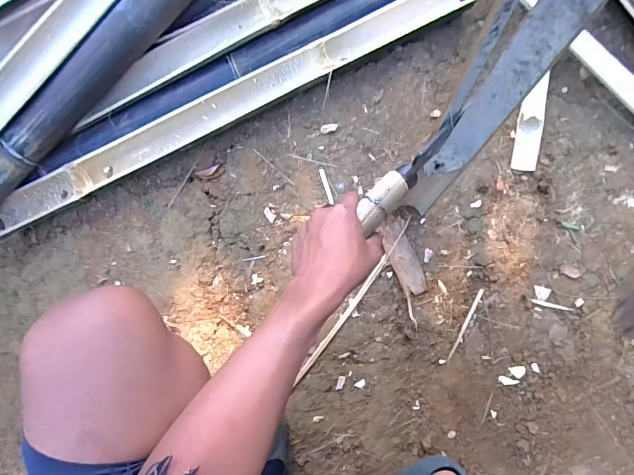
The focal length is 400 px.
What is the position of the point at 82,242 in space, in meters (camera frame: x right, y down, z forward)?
(-0.421, 0.009, 0.714)

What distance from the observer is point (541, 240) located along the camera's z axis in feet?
2.126

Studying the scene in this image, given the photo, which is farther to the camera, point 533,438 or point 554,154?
point 554,154

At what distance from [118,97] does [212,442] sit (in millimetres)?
626

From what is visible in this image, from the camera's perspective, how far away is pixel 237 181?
28.02 inches

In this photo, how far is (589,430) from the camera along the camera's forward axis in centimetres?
59.9

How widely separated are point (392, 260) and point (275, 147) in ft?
0.925

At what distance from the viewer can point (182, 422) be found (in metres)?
0.304

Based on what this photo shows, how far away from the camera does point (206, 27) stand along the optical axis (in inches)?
27.47

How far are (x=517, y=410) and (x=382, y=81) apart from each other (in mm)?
581

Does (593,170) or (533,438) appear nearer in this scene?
(533,438)

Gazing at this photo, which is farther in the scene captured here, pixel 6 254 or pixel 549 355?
pixel 6 254

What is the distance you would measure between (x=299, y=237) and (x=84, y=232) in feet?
1.638

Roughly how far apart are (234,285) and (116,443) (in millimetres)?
396

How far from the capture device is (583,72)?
689mm

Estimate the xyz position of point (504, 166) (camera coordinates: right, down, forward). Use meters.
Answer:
(0.310, -0.116, 0.678)

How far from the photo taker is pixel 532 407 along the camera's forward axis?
610 millimetres

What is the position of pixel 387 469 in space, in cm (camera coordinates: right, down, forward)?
(11.2, 37.0, 61.8)

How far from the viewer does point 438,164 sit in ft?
1.665

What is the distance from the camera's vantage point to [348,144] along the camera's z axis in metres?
0.694

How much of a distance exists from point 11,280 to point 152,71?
455mm
